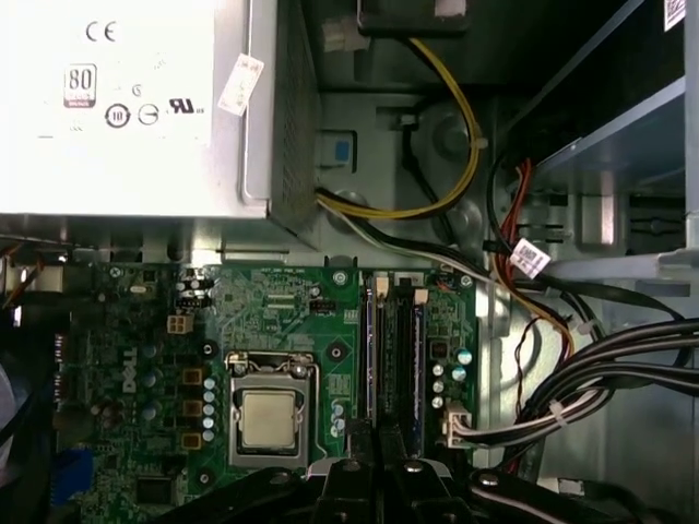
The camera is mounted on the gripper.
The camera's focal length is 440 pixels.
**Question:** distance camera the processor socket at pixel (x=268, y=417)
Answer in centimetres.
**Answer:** About 24.4 cm

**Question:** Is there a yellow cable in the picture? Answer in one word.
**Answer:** Yes

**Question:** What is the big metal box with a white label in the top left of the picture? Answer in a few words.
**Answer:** A computer power supply

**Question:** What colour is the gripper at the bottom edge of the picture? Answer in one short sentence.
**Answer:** The gripper is black.

